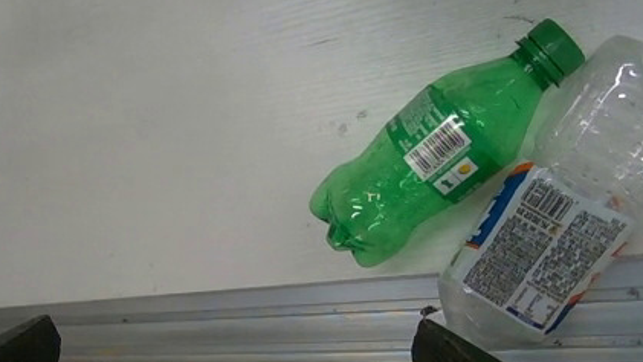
Q1. My fingers vs the green bottle at 443,151: how far apart, left to right? A rough figure will do. Reply in plain English.
A1. Roughly 10 centimeters to the right for the green bottle at 443,151.

Q2. What's the along-axis gap between the gripper tips and the green bottle at 443,151? A rough figure will do. Tell me briefly.
A2. About 15 centimeters, forward only.

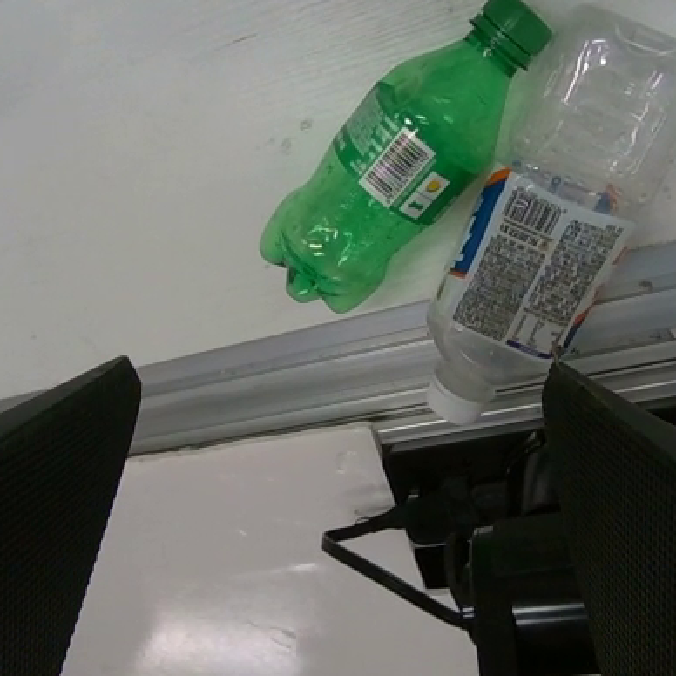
Q3. My fingers vs the green bottle at 377,190: how far apart, left to right? A rough figure will do. Reply in plain English.
A3. Roughly 1 centimeter to the right for the green bottle at 377,190.

Q4. What's the along-axis gap between the gripper tips and the green bottle at 377,190? A rough figure will do. Tell me briefly.
A4. About 13 centimeters, forward only.

